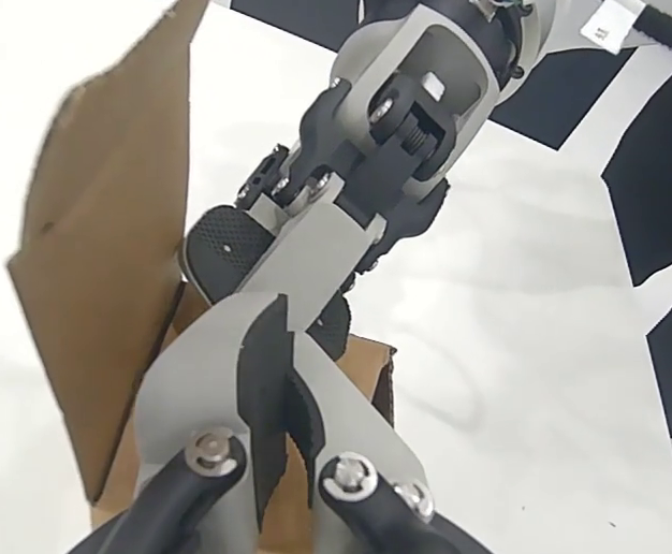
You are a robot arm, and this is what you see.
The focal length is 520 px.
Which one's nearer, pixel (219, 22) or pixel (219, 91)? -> Pixel (219, 91)
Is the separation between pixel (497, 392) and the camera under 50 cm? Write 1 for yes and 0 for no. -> 1
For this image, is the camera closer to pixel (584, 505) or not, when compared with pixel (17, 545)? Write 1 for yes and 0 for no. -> 0
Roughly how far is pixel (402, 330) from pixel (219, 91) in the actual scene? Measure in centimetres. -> 24.5 cm
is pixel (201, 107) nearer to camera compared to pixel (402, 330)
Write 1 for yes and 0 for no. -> 0
